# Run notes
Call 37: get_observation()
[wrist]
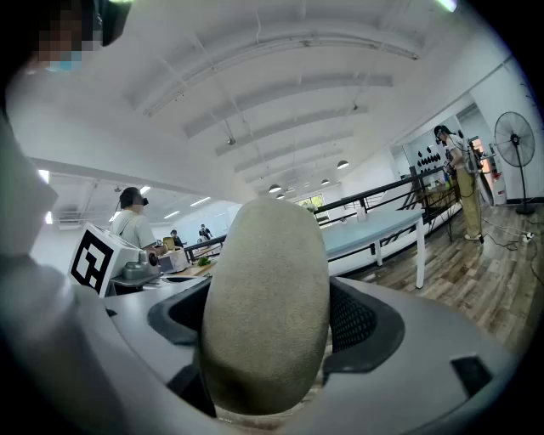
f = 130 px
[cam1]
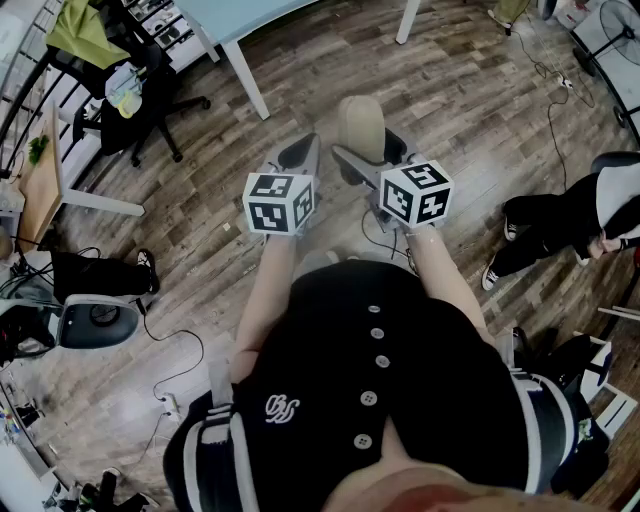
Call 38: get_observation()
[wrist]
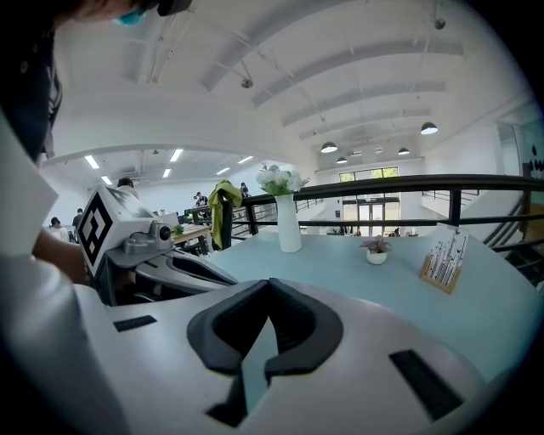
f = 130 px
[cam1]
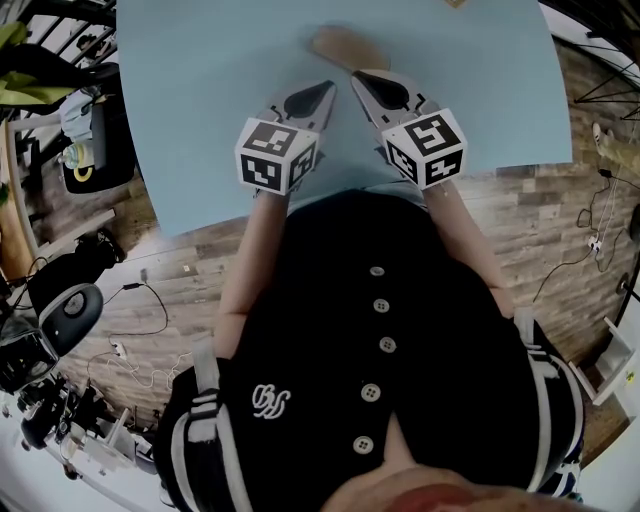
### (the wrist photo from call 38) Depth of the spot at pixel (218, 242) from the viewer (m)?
1.06 metres.

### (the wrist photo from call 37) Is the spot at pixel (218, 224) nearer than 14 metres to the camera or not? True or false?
True

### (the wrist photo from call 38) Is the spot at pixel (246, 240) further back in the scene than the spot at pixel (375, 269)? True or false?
True

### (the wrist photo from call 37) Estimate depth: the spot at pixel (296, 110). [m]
3.02 metres, roughly.

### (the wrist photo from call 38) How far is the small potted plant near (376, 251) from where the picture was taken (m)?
Its depth is about 0.30 metres.

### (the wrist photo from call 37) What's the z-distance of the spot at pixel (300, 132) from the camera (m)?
About 3.98 metres from the camera.

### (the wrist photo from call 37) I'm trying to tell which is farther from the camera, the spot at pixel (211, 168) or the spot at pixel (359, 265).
The spot at pixel (211, 168), I'd say.

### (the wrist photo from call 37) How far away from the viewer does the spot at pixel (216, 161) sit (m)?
Around 4.06 metres.

